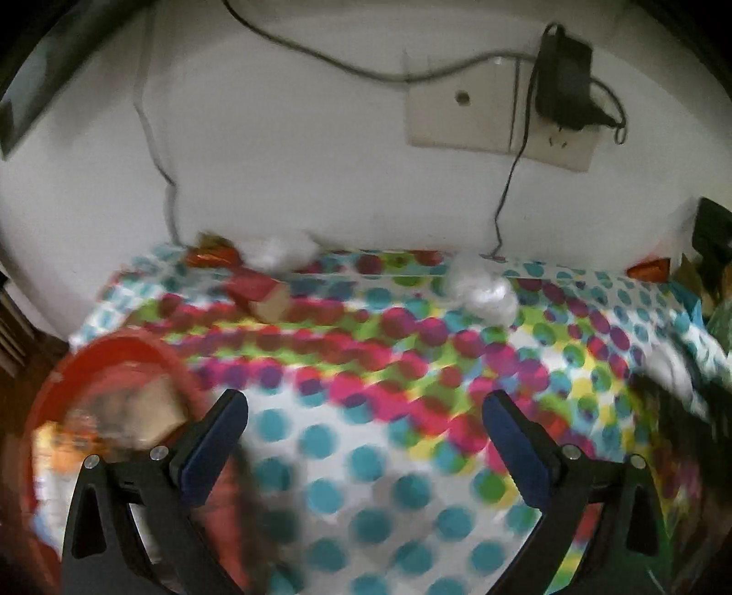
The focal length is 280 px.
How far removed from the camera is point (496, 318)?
0.21 meters

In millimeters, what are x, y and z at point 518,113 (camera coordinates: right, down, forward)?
(118, -153, 154)

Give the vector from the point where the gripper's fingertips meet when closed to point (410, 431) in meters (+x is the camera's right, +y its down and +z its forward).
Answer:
(0.030, 0.044, 0.041)

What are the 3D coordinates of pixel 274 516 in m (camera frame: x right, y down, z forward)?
(-0.057, 0.130, 0.137)

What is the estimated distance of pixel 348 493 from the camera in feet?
0.49

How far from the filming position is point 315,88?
16.9cm

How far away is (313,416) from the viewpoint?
183 mm

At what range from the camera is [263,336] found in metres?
0.23

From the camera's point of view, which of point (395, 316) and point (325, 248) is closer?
point (395, 316)

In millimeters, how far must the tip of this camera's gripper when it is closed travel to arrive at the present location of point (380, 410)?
63

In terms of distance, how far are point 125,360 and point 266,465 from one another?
19.7cm

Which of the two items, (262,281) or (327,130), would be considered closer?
(327,130)

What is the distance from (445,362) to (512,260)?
14.8 cm

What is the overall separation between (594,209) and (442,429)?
0.26 meters

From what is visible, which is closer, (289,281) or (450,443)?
(450,443)

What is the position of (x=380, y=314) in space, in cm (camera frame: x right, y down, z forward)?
(1.3, 0.3, 23.7)

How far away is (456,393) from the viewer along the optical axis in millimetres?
186

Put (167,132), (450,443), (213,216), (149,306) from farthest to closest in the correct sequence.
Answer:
(213,216)
(149,306)
(167,132)
(450,443)

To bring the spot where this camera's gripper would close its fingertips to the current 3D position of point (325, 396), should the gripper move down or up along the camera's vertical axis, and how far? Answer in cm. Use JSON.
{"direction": "down", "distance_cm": 2.5}

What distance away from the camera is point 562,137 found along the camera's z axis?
15.7 centimetres

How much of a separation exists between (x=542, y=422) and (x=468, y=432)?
5.8 cm

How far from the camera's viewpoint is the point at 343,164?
0.22 metres

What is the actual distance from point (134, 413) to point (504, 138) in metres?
0.34

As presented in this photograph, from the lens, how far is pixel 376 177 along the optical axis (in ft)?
0.75

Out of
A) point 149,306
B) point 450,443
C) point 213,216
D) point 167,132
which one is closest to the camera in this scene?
point 450,443

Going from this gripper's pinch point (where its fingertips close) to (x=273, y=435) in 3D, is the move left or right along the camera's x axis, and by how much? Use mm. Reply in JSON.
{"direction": "left", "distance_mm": 63}

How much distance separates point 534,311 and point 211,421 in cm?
25.6
